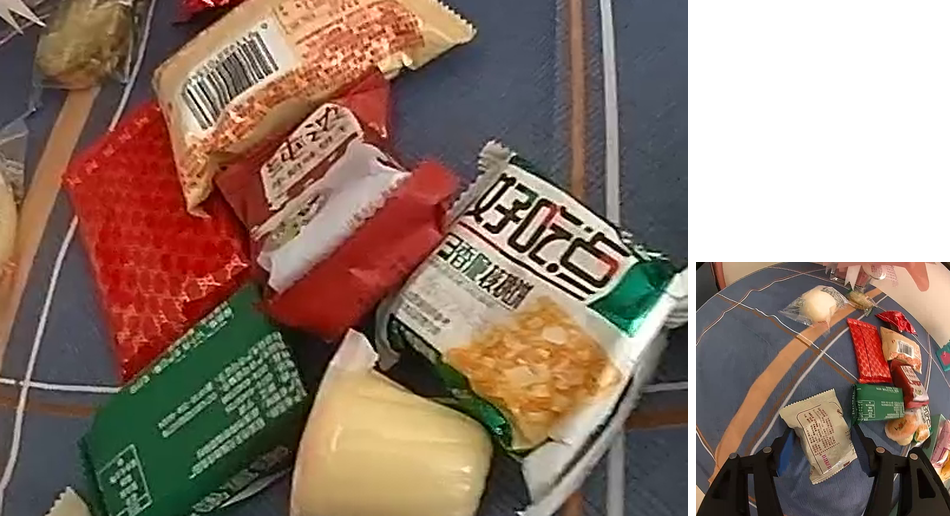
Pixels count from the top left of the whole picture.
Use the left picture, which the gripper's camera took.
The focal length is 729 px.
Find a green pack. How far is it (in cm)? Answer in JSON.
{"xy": [200, 424], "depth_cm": 17.2}
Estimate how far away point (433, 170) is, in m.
0.158
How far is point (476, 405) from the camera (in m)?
0.158
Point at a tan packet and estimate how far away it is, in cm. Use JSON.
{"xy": [306, 46], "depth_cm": 19.9}
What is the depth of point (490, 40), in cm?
21.6
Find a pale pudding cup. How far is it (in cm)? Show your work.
Location: (388, 459)
Edges: (304, 429), (484, 491)
Span in pixels = sqrt((484 - 304)^2 + (491 - 429)^2) = 190 px
True span ≈ 4.0 cm
Depth = focal length * true span / span in pixels = 729 * 4.0 / 190 = 15.3 cm
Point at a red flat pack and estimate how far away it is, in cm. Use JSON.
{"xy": [152, 246], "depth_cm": 22.0}
